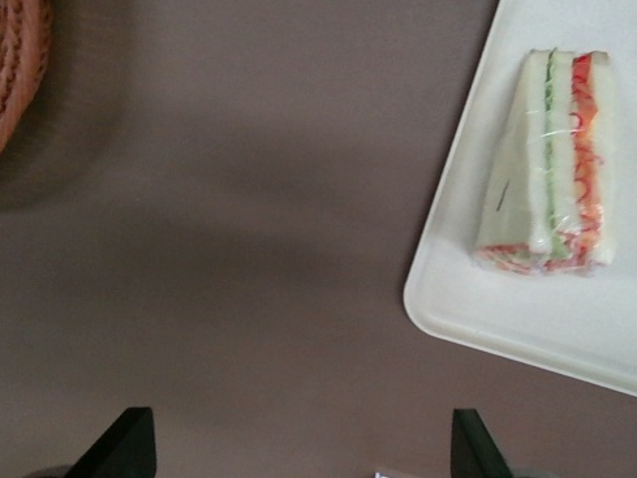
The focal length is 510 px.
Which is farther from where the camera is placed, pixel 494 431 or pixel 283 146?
pixel 494 431

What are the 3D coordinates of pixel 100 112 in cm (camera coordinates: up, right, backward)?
(9.2, -15.8, -37.9)

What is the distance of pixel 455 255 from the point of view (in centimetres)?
36.1

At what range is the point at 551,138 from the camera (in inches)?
10.55

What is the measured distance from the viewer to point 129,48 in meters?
0.36

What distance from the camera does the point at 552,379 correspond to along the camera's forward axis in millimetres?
377

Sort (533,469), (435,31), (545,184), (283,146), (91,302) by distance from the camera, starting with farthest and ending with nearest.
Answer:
(91,302) → (533,469) → (283,146) → (435,31) → (545,184)

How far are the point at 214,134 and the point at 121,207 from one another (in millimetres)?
98

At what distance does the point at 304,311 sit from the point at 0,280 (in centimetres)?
26.5

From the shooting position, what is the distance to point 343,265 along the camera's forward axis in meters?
0.38

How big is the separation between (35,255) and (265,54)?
0.839 ft

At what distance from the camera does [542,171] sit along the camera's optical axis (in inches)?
10.26

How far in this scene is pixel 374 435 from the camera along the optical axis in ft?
1.39

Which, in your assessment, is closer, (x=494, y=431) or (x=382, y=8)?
(x=382, y=8)

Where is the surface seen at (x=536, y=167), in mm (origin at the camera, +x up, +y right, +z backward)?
(38, 115, -262)

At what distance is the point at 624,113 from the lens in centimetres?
31.5

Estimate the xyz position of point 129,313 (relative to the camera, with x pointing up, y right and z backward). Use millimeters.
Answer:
(-62, -158, -430)

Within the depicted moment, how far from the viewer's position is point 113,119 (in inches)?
14.92

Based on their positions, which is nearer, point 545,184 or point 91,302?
point 545,184

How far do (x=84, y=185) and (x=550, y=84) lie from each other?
0.34 metres

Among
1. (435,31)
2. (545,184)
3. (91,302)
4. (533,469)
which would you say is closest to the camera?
(545,184)

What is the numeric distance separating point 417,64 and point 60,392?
0.42m

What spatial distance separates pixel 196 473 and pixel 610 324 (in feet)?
1.25
